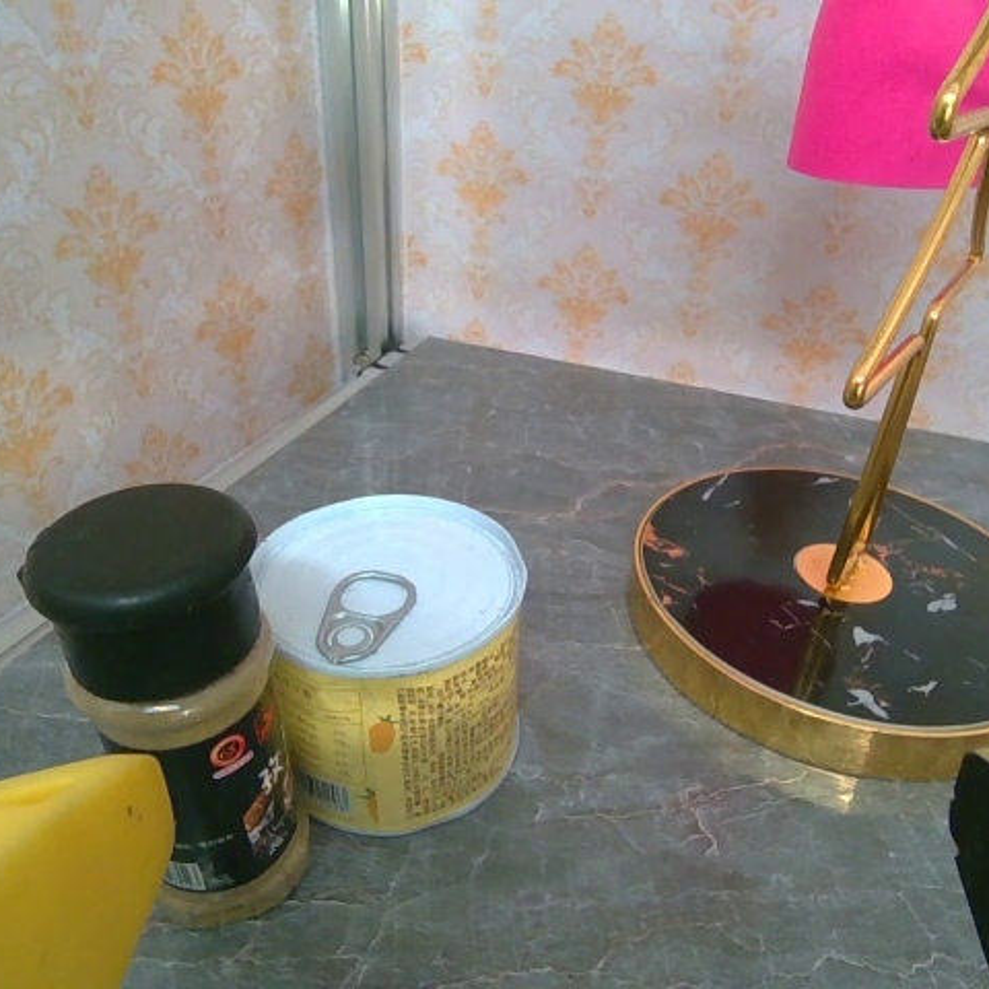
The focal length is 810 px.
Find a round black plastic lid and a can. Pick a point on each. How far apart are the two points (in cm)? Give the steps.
Round black plastic lid: pixel (139, 577), depth ≈ 14.3 cm
Can: pixel (390, 592), depth ≈ 21.0 cm
Gap in the image plane ≈ 3.4 cm
Depth gap = 21.0 - 14.3 = 6.7 cm
Distance = √(gap in the image plane² + depth gap²) = √(3.4² + 6.7²) = 7.5 cm
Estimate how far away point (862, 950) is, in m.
0.198
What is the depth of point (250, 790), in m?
0.177
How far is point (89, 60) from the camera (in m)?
0.327
